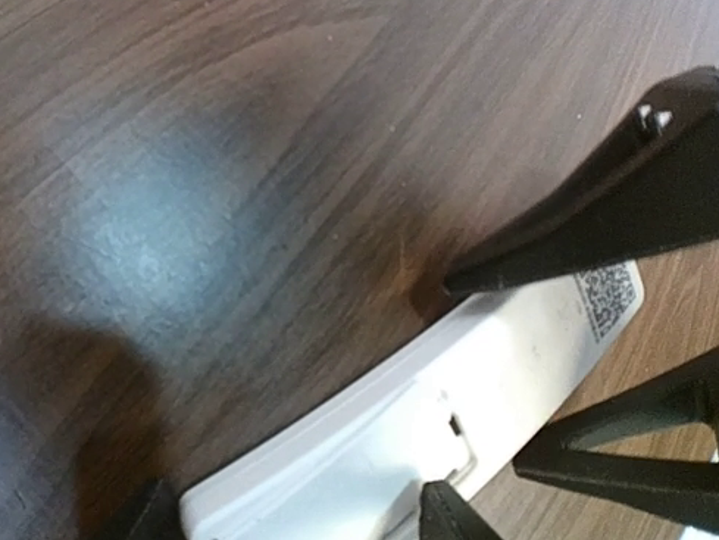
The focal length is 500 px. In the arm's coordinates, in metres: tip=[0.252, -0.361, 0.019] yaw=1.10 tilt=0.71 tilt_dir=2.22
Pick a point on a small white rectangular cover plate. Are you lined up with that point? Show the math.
Small white rectangular cover plate: at (310, 509)
Spot straight below the gripper: (297, 505)
Gap right in the image ≈ -0.001 m
Gap up in the image ≈ 0.002 m
Image right, in the arm's axes = (cos(yaw), sin(yaw)) = (cos(1.10), sin(1.10)) = (0.454, 0.891)
Image up, in the arm's axes = (-sin(yaw), cos(yaw)) = (-0.891, 0.454)
Move = gap right × image right + gap up × image up = -0.001 × (0.454, 0.891) + 0.002 × (-0.891, 0.454) = (-0.002, 0.000) m
New position = tip + move = (0.252, -0.361) + (-0.002, 0.000) = (0.250, -0.361) m
Length of the move = √((-0.002)² + 0.000²) = 0.002 m
Lined up (within 0.02 m)? 0.002 < 0.02, so yes
